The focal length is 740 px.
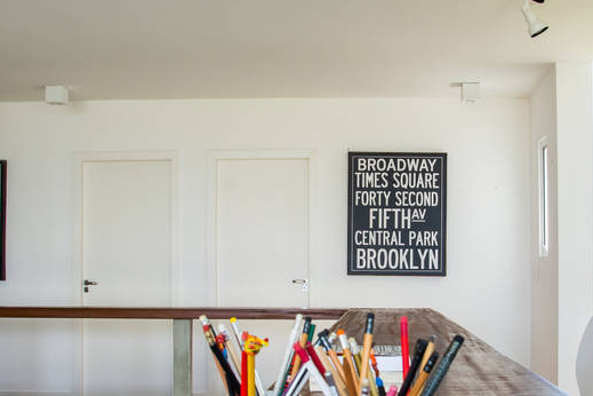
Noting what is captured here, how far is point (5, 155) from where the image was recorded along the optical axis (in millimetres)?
5877

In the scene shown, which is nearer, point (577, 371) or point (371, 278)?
point (577, 371)

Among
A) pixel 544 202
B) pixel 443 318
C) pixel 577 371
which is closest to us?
pixel 577 371

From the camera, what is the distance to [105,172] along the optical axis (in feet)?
19.0

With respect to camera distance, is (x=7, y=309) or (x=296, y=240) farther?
(x=296, y=240)

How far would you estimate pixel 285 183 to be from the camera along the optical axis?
5578 mm

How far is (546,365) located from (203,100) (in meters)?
3.13

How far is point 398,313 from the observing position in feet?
10.5

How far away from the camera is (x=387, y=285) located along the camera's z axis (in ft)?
17.6

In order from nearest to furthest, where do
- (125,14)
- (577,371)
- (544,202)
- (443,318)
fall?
(577,371) < (443,318) < (125,14) < (544,202)

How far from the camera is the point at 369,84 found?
515cm

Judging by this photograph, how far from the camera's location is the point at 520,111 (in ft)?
17.7

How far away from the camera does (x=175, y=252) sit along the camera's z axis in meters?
5.62

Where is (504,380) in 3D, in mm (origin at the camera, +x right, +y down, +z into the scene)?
(409, 358, 1407)

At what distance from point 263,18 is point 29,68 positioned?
5.97ft

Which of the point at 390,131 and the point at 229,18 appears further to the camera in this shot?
the point at 390,131

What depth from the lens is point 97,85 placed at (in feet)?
17.5

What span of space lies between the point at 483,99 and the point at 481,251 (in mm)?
1115

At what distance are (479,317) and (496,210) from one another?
79cm

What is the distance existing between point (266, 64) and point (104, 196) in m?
1.84

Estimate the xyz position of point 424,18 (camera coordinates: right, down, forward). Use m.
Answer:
(0.66, -0.90, 3.82)

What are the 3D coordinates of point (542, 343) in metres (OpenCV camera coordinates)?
(1.66, 0.98, 4.83)

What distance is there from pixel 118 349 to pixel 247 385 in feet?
16.3
